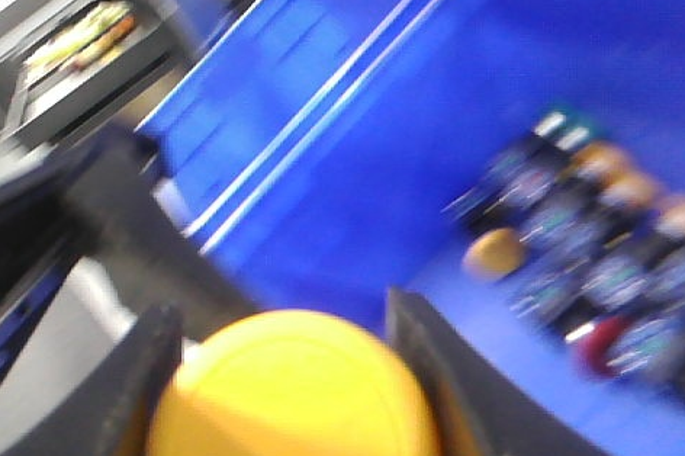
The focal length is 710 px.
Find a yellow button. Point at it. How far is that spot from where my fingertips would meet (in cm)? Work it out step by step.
Where the fingertips would meet: at (285, 350), depth ≈ 11.7 cm
Yellow button: at (293, 420), depth ≈ 8.7 cm
Forward = object depth − fingertip depth = 8.7 − 11.7 = -3.0 cm
Right of the fingertips ≈ 0.1 cm
Down from the fingertips ≈ 0.0 cm
Straight-line distance = √(forward² + right² + down²) = √((-3.0)² + 0.1² + 0.0²) = 3.0 cm
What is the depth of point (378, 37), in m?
0.556
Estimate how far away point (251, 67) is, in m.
0.961
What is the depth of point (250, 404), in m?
0.089
